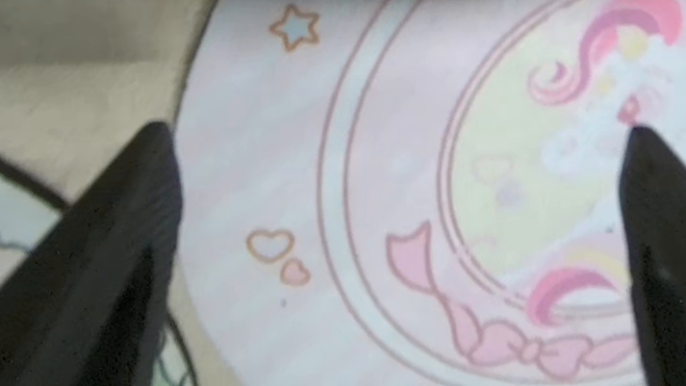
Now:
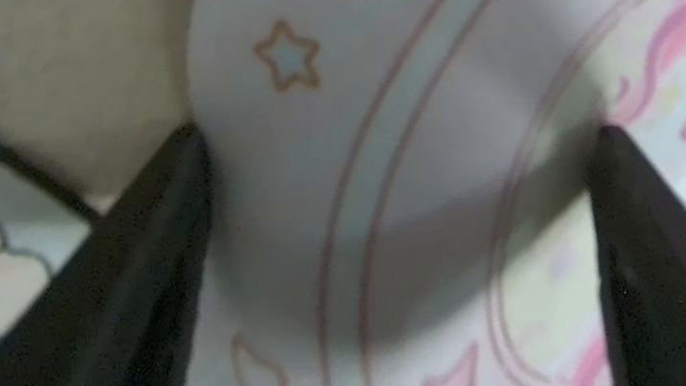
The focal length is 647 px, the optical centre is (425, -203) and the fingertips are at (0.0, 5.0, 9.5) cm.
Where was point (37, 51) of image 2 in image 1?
[18, 74]
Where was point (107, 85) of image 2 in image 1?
[79, 98]
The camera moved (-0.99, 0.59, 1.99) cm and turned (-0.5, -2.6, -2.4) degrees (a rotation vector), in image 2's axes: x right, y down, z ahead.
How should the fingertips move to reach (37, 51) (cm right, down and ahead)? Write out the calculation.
Match in image 1: (18, 74)
Lens distortion: small, but non-square pixels can throw off triangulation
Depth ≈ 8.1 cm
Right of the camera ≈ -4.9 cm
Down from the camera ≈ 3.0 cm
Offset = (right, down, depth) − fingertips = (-4.9, 3.0, 8.1) − (0.0, 5.0, 9.5) = (-4.9, -2.0, -1.4) cm
Between the fingers? no
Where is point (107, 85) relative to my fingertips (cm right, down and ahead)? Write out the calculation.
Match in image 1: (79, 98)
Lens distortion: small, but non-square pixels can throw off triangulation
Depth ≈ 8.3 cm
Right of the camera ≈ -4.1 cm
Down from the camera ≈ 3.5 cm
Offset = (right, down, depth) − fingertips = (-4.1, 3.5, 8.3) − (0.0, 5.0, 9.5) = (-4.1, -1.5, -1.2) cm
Between the fingers? no
